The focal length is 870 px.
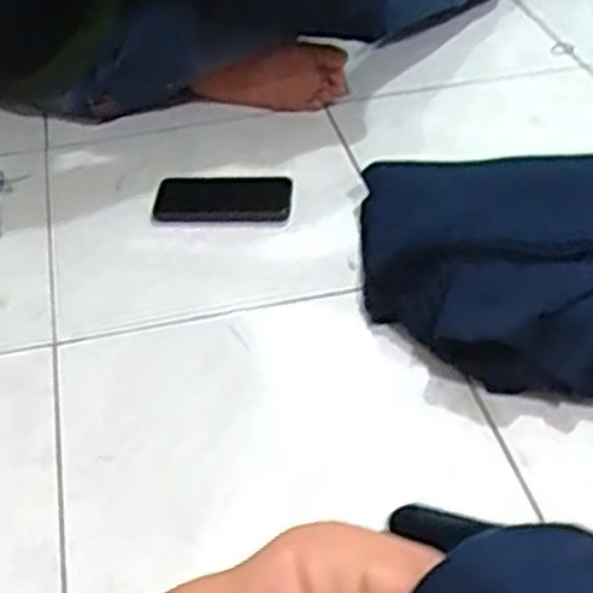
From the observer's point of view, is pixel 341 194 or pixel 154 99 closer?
pixel 341 194

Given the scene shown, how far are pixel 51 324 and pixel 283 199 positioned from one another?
330 millimetres

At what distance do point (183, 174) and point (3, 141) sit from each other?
0.304m

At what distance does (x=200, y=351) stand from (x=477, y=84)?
0.623 metres

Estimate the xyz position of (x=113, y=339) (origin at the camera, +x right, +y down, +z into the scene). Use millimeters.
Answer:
(-194, 45, 922)

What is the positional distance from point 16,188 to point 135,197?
154 mm

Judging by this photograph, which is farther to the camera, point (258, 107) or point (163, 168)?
point (258, 107)

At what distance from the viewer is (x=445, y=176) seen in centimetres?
103.1

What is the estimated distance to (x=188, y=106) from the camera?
1.221 metres

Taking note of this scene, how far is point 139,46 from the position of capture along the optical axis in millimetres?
1066

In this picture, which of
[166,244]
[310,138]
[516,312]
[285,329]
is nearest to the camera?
[516,312]

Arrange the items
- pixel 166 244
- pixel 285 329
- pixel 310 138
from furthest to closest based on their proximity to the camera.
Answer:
pixel 310 138 → pixel 166 244 → pixel 285 329

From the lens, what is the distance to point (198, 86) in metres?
1.201

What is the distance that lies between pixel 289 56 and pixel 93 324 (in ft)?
1.548

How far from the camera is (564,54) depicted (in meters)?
1.318

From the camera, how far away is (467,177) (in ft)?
3.394

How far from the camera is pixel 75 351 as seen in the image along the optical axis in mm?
906

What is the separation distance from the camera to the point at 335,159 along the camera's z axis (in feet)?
3.705

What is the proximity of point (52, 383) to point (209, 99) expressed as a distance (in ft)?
1.763

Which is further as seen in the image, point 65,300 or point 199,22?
point 199,22

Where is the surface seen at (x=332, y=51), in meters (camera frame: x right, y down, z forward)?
(0.047, -0.329, 1.182)

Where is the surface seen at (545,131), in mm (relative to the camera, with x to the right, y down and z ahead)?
(341, -226, 1223)

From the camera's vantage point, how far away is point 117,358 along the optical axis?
35.67 inches
